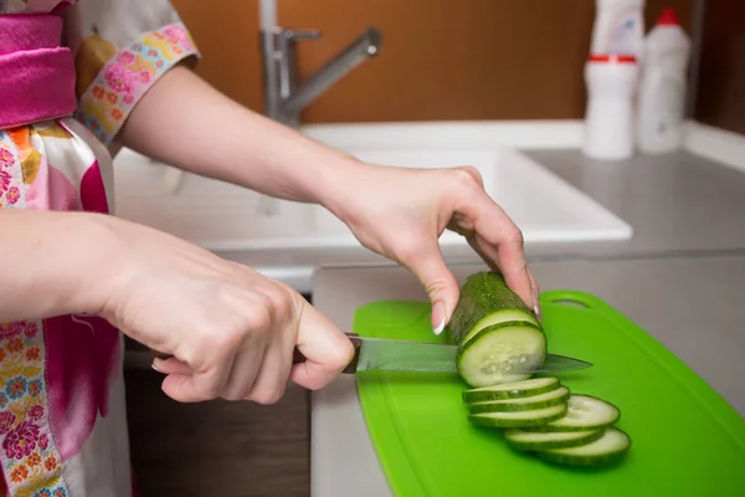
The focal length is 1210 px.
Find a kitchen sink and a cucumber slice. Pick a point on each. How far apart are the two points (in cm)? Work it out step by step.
Kitchen sink: at (323, 231), depth: about 109.4 cm
Cucumber slice: at (522, 403), depth: about 60.8 cm
Difference across the image: about 15.1 cm
Depth difference = 109.4 - 60.8 = 48.6 cm
Total distance = sqrt(difference across the image^2 + depth difference^2) = sqrt(15.1^2 + 48.6^2) = 50.9 cm
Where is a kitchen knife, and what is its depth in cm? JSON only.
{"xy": [421, 359], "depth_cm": 65.7}
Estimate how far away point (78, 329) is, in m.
0.662
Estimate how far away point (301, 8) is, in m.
1.215
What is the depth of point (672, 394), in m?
0.657
